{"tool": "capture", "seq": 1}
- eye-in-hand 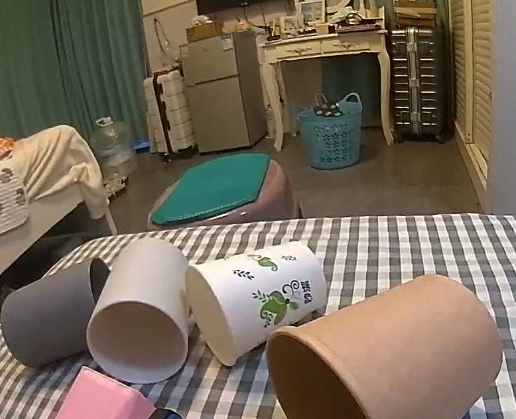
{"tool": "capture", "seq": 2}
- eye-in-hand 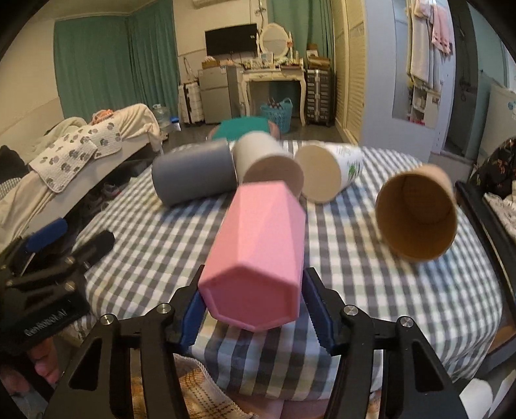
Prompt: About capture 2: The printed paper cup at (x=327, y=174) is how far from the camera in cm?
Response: I'd say 21.1 centimetres.

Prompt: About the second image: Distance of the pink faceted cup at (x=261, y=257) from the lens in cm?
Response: About 9.0 centimetres.

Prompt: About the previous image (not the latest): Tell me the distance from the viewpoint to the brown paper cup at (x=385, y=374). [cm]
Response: Roughly 13.3 centimetres.

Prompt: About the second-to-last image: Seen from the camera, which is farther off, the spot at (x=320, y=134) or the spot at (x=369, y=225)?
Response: The spot at (x=320, y=134) is further away.

